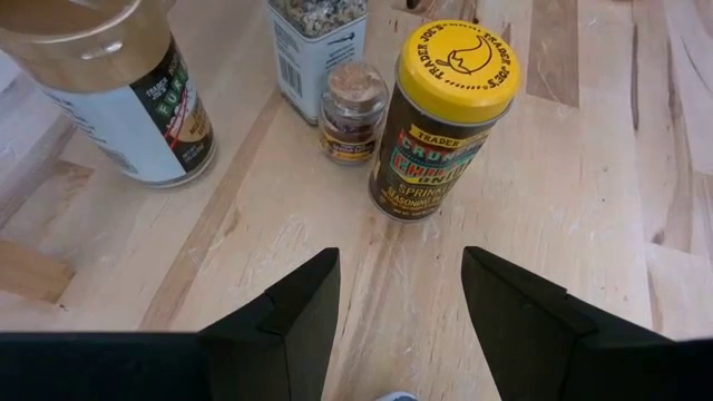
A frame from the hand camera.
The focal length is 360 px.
| range to the small jar @ (354, 96) (meters) | 0.199 |
| gripper opening for the yellow-lidded jar @ (457, 65) (meters) | 0.044 |
| the yellow-lidded jar @ (457, 65) estimated length (meters) | 0.111 |
| measured distance the small jar @ (354, 96) to the yellow-lidded jar @ (457, 65) (meters) | 0.071 |
| camera range to the yellow-lidded jar @ (457, 65) (meters) | 0.140 |
